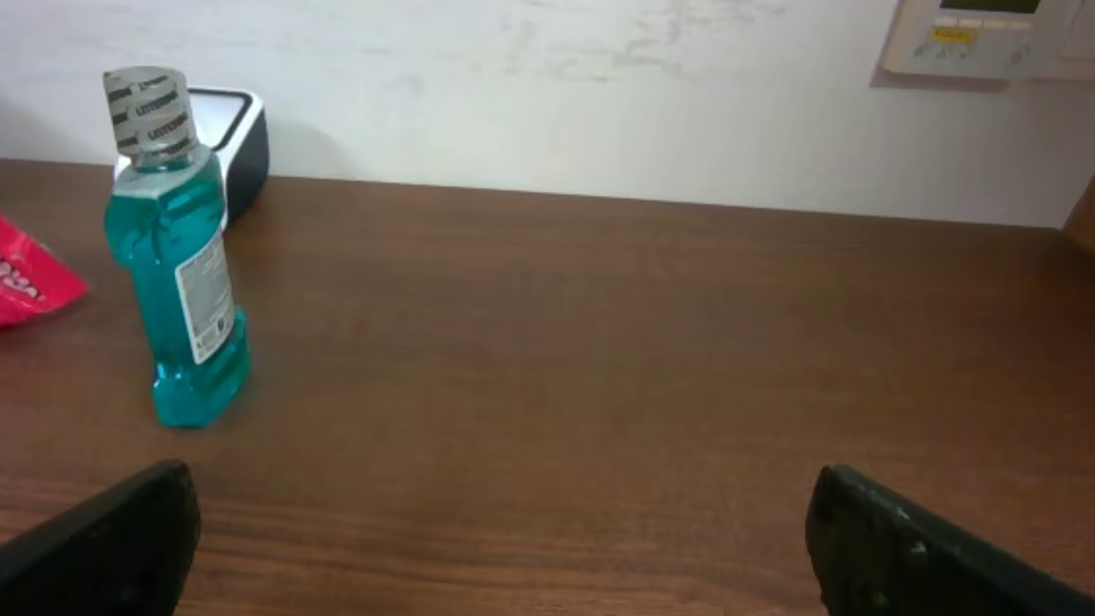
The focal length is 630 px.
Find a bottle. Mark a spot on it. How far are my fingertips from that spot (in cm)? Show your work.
Where the fingertips would meet: pixel (498, 495), depth ~ 9.5 cm
Bottle: pixel (166, 206), depth ~ 27.2 cm
Ahead = object depth - fingertip depth = 27.2 - 9.5 = 17.7 cm
Right of the fingertips ~ -14.4 cm
Down from the fingertips ~ -5.9 cm
Total distance = sqrt(ahead**2 + right**2 + down**2) = sqrt(17.7**2 + (-14.4)**2 + (-5.9)**2) = 23.6 cm
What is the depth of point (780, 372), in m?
0.403
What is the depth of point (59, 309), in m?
0.414
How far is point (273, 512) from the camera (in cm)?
28.8
